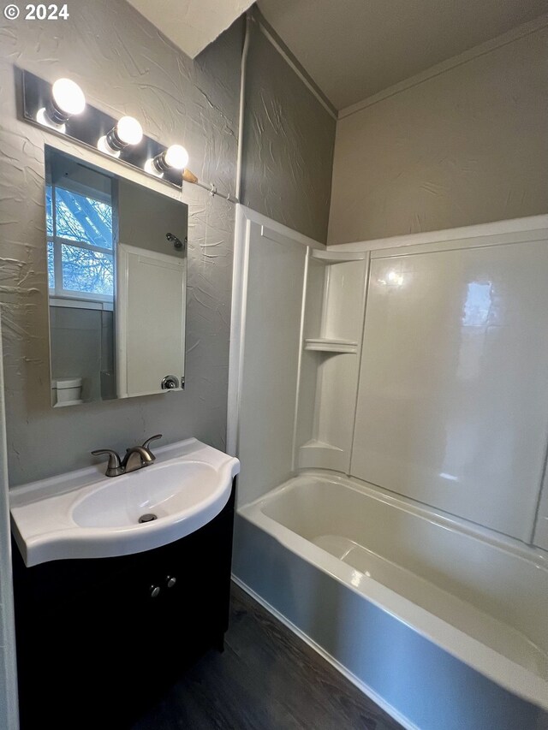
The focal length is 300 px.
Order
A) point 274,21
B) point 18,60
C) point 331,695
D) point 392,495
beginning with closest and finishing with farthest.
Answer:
1. point 18,60
2. point 331,695
3. point 274,21
4. point 392,495

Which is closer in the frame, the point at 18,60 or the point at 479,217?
the point at 18,60

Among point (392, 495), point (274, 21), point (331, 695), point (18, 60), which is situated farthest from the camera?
point (392, 495)

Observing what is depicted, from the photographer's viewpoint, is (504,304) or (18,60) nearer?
(18,60)

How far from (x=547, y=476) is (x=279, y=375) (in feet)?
4.42

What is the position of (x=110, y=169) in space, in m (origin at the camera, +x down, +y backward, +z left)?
(-0.65, -0.99, 0.55)

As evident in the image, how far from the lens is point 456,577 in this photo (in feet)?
5.03

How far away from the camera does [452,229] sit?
1.55 meters

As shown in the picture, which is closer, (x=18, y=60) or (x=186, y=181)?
(x=18, y=60)

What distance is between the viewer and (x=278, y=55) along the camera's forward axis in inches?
58.4

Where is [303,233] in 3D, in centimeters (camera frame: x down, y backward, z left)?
(-80, -179, -18)

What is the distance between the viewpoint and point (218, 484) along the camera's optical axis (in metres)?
1.00

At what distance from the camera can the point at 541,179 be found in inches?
52.6

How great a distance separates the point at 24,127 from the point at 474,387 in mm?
2004

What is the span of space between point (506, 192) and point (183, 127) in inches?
58.7

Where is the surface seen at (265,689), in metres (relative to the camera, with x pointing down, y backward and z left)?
(1.25, -1.14, 0.03)

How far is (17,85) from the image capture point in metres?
0.79

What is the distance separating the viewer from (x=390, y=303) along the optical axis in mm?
1763

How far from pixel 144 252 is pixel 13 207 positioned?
1.23 ft

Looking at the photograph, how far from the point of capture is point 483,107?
4.73 ft

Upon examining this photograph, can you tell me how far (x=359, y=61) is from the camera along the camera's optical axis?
153cm

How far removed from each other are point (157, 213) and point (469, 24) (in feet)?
5.38

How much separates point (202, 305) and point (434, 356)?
1257 millimetres
